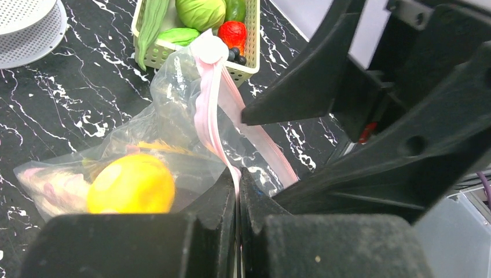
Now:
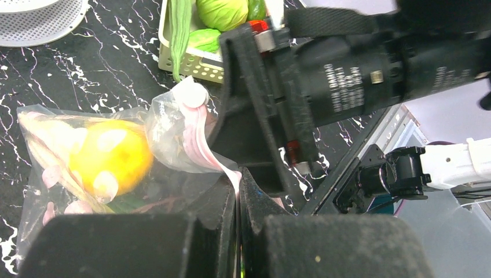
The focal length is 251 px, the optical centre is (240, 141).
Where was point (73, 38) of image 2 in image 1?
[54, 57]
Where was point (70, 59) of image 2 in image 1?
[52, 78]
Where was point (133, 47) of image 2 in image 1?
[114, 63]
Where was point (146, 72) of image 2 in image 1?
[128, 87]
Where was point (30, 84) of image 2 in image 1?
[11, 106]
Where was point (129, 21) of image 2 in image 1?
[110, 37]
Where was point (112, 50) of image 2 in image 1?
[93, 67]
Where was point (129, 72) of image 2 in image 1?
[111, 87]
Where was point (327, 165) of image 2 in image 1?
[313, 167]
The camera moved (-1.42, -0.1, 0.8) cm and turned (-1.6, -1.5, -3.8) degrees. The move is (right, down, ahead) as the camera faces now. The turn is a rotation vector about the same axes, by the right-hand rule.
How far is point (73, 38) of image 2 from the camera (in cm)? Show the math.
In image 1: (54, 57)
Lens distortion: small
With the camera's turn undone = (54, 57) rotated by (1.6, 1.5, 3.8) degrees = (68, 39)
Disparity in x = 68 - 73 = -5 px, too small to triangulate
Estimated depth ≈ 37.4 cm
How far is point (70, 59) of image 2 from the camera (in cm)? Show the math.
In image 1: (52, 78)
Lens distortion: small
With the camera's turn undone = (52, 78) rotated by (1.6, 1.5, 3.8) degrees = (65, 60)
Disparity in x = 65 - 70 = -5 px, too small to triangulate
Estimated depth ≈ 36.4 cm
